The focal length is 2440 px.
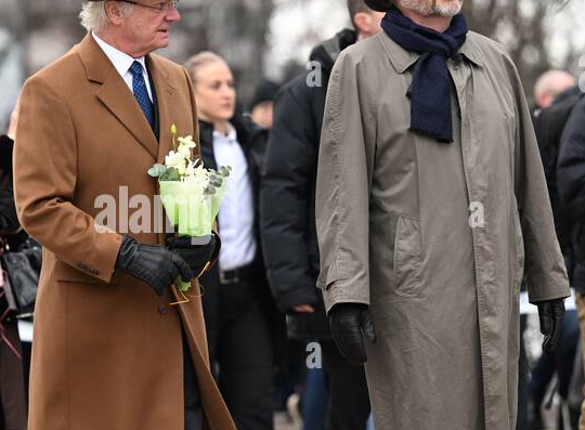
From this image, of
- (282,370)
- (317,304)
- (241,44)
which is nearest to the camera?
(317,304)

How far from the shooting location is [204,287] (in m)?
10.5

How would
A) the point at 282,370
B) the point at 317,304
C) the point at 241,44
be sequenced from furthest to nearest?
the point at 241,44 → the point at 282,370 → the point at 317,304

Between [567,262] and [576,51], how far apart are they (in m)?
13.8

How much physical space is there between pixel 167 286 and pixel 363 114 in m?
0.89

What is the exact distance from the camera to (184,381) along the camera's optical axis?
788 centimetres

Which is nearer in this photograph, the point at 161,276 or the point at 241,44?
the point at 161,276

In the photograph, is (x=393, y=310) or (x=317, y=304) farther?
(x=317, y=304)

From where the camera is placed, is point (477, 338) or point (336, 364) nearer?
point (477, 338)

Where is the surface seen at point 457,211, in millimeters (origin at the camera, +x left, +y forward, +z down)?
(-534, 7928, -10)

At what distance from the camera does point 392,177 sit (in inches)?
313

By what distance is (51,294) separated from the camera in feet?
25.9

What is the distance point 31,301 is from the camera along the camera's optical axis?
31.7 feet

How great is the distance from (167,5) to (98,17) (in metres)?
0.23

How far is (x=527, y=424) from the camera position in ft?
44.6

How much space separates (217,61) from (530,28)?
14307 millimetres

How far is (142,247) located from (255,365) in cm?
346

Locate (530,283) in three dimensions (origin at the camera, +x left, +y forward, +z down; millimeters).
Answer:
(-791, 8173, 228)

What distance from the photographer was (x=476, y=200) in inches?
312

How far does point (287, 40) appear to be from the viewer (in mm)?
32089

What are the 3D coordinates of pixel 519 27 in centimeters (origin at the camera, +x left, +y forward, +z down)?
(-238, 2585, -197)

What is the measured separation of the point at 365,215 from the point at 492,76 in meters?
0.67

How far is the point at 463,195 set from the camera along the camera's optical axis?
7.94 m
